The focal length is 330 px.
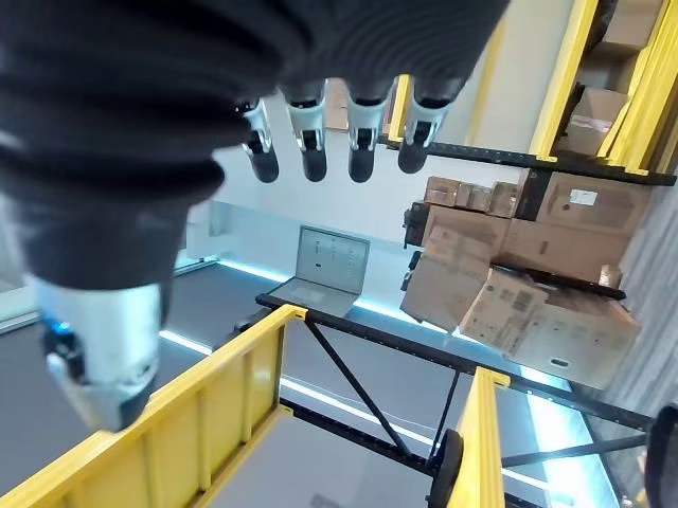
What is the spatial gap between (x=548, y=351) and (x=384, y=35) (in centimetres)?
173.1

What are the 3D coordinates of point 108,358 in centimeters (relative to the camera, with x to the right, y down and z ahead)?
(-4.9, 2.0, 7.8)

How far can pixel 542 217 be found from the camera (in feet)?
5.619

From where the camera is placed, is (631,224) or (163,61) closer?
(163,61)

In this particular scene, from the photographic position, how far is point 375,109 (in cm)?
16.3

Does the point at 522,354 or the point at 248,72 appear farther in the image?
the point at 522,354

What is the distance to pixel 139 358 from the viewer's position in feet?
0.274

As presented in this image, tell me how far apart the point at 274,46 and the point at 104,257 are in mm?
52

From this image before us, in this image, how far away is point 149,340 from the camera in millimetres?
84

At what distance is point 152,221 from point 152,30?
1.23 inches

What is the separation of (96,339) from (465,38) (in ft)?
0.355

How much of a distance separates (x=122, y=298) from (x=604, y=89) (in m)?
2.120

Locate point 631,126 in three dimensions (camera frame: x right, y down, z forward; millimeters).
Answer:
(1334, -621, 1431)

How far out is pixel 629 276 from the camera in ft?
5.281

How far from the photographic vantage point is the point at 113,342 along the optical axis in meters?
0.076

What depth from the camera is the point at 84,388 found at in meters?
0.081

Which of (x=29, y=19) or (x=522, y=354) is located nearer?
(x=29, y=19)

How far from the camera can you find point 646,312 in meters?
1.454

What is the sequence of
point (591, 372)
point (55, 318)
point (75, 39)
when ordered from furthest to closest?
point (591, 372), point (55, 318), point (75, 39)

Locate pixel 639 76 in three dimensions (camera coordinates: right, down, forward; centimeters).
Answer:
(132.4, -81.0, 137.3)

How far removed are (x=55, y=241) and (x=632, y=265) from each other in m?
2.189

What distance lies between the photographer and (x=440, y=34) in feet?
0.248

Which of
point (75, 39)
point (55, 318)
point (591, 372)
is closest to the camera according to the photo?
point (75, 39)
